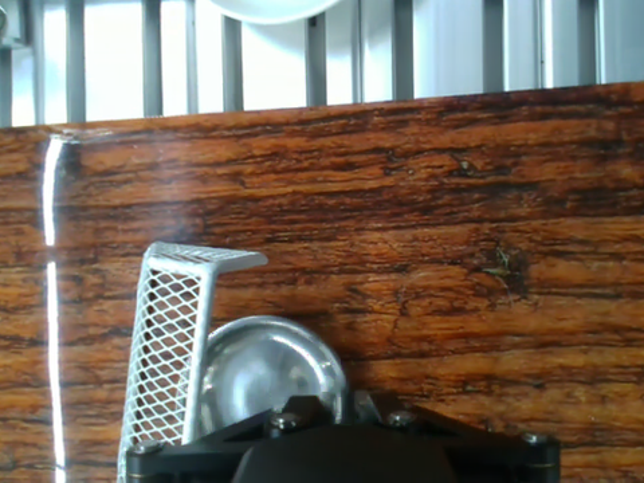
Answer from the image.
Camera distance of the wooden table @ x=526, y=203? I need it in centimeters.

Depth: 26.0 cm.

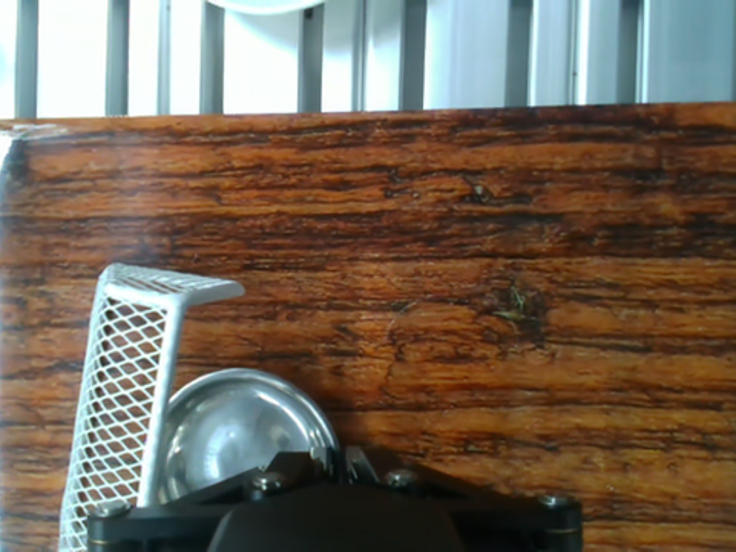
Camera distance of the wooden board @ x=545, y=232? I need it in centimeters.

Depth: 26.3 cm.

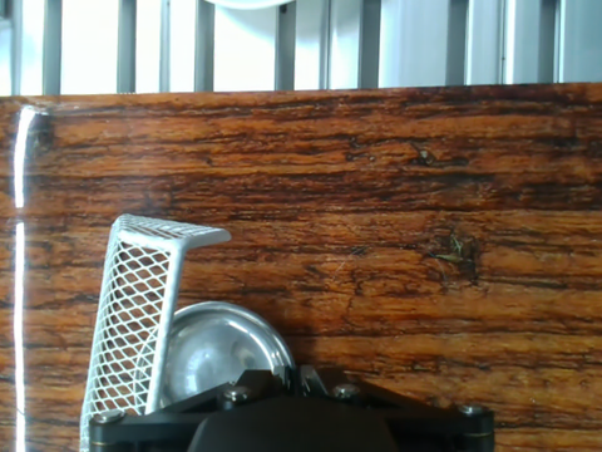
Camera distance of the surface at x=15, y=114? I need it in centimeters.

Depth: 29.2 cm.

